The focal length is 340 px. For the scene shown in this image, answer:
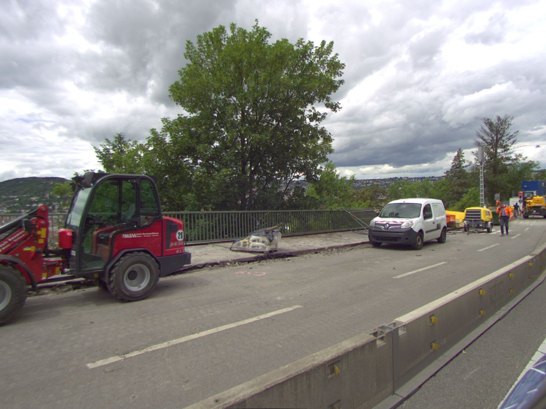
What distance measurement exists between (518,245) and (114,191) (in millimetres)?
13536

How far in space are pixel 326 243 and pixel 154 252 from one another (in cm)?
754

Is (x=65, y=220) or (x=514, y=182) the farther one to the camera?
(x=514, y=182)

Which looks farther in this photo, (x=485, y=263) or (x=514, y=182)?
(x=514, y=182)

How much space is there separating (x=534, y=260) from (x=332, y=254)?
503cm

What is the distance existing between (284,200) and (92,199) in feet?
41.6

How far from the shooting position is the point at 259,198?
46.6 feet

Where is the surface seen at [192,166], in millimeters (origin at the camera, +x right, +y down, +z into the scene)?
(-3234, -1471, 13614)

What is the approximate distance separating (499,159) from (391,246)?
5805cm

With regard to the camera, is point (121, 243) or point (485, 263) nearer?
point (121, 243)

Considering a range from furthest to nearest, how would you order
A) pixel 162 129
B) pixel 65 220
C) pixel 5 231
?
1. pixel 162 129
2. pixel 65 220
3. pixel 5 231

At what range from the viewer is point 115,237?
17.4ft

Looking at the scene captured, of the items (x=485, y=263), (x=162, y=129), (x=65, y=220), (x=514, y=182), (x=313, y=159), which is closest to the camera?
(x=65, y=220)

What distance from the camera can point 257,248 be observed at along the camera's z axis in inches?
390

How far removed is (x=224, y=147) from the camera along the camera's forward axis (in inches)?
555

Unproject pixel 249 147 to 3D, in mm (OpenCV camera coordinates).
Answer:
(-1003, -2352, 14558)

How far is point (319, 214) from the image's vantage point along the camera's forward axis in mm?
15680

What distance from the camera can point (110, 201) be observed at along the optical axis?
6.16m

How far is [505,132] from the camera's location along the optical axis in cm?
5759

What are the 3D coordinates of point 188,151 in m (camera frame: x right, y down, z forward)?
(-3.42, -2.07, 13.64)

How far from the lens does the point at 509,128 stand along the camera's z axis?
194 ft

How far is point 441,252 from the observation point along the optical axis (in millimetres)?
10853

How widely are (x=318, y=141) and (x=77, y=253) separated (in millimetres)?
14776
